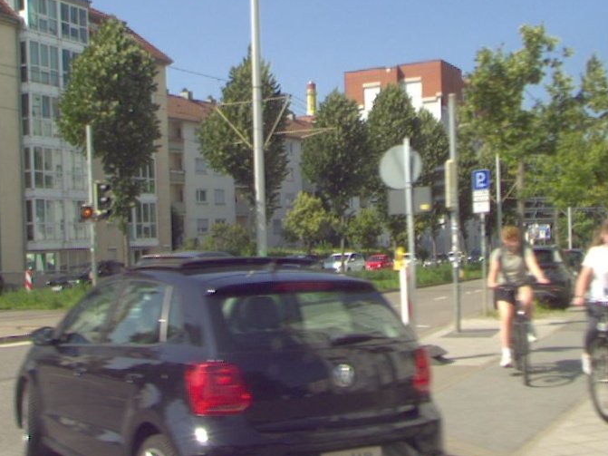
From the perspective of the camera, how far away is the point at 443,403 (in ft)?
16.0

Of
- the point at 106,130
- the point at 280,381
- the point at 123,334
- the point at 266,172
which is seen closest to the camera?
the point at 280,381

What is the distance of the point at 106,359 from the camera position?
5.16 metres

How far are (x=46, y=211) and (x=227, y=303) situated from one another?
4595cm

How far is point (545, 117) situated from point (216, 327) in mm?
16916

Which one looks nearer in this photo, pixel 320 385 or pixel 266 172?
pixel 320 385

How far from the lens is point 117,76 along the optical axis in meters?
31.7

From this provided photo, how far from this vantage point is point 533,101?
66.9 feet

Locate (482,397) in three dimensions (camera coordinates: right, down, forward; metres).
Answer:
(1.91, 1.75, 9.67)

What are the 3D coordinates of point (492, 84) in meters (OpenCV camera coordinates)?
(4.24, -3.11, 20.63)

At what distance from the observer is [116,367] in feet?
16.4

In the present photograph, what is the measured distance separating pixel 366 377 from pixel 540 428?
3988 mm

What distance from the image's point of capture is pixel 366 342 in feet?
14.8

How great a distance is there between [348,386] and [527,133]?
16713 mm

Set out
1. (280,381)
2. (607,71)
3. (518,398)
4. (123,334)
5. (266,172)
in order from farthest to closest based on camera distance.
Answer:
(266,172)
(607,71)
(518,398)
(123,334)
(280,381)

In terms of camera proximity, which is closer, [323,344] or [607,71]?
[323,344]

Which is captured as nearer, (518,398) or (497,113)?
(518,398)

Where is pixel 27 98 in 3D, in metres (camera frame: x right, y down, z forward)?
(-15.15, -6.82, 48.09)

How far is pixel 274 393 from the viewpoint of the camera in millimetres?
4090

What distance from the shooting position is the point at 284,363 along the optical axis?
4237 mm

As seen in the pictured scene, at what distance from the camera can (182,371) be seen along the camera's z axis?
4.30 meters

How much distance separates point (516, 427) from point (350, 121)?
4405cm

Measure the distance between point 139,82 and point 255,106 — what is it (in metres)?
4.49
